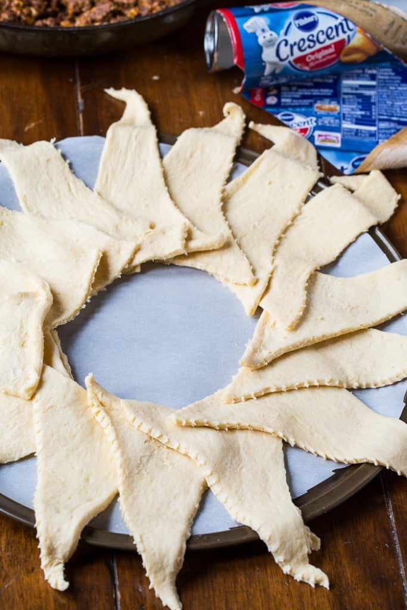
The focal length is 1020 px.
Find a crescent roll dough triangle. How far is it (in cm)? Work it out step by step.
Pixel: (67, 470)
Endpoints: (64, 589), (67, 377)
Apparent size = sqrt((67 - 64)**2 + (589 - 377)**2) = 212 px
Real size ~ 14.0 cm
Depth = focal length * real size / apparent size = 1020 * 14.0 / 212 = 67.4 cm
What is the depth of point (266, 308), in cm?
74.8
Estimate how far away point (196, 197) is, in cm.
80.8
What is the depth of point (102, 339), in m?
0.743
